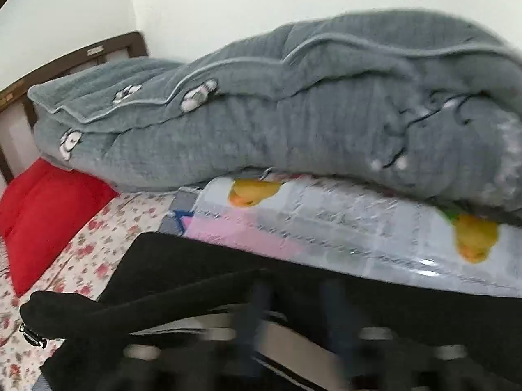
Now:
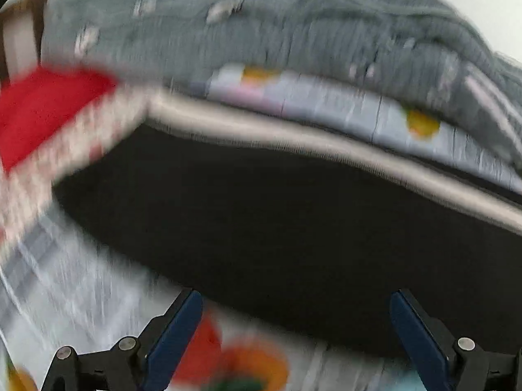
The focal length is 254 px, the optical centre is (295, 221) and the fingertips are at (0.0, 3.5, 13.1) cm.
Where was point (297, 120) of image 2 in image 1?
[300, 262]
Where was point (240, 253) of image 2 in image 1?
out of view
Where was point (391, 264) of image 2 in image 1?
out of view
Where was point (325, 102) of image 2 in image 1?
[341, 225]
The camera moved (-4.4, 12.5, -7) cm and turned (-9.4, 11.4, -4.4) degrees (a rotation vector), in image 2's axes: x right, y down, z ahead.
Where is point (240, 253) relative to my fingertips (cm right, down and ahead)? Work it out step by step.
Same point in image 1: out of view, so can't triangulate
Depth by eye ≈ 16.5 cm
Right of the camera = (x - centre x) · depth / focal length = (240 - 295) · 16.5 / 254 = -3.6 cm
Down from the camera = (y - centre y) · depth / focal length = (253 - 221) · 16.5 / 254 = 2.1 cm
From the fingertips = (right, down, depth) - fingertips = (-3.6, 2.1, 16.5) - (0.0, 3.5, 13.1) = (-3.6, -1.4, 3.4) cm
Would closing now pinch that exact spot? no
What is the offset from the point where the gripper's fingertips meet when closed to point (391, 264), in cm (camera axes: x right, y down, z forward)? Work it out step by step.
Same point in image 1: out of view, so can't triangulate
Depth by eye ≈ 17.3 cm
Right of the camera ≈ 6.9 cm
Down from the camera ≈ 3.1 cm
From the fingertips = (right, down, depth) - fingertips = (6.9, 3.1, 17.3) - (0.0, 3.5, 13.1) = (6.9, -0.4, 4.2) cm
Would closing now pinch that exact spot? no
